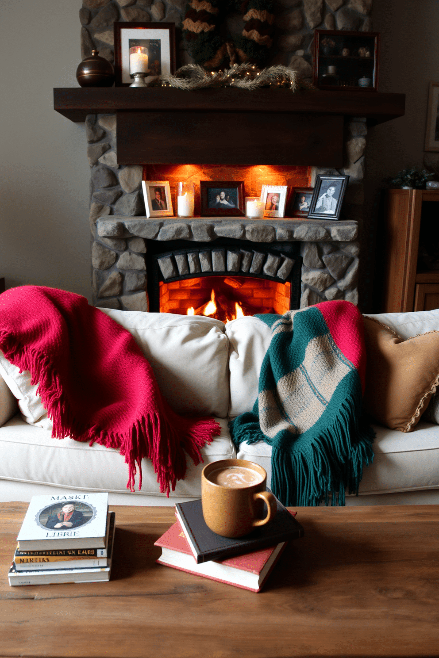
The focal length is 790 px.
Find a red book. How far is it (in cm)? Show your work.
Position in the image: (218, 569)
Opposite edges: (154, 544), (270, 571)
Apparent span = √((270 - 154)² + (571 - 544)²) = 119 px
Real span ≈ 21.2 cm
Depth = focal length · real span / apparent span = 790 · 21.2 / 119 = 140.7 cm
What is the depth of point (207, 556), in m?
1.383
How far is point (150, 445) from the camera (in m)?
1.896
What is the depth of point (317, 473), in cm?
189.4
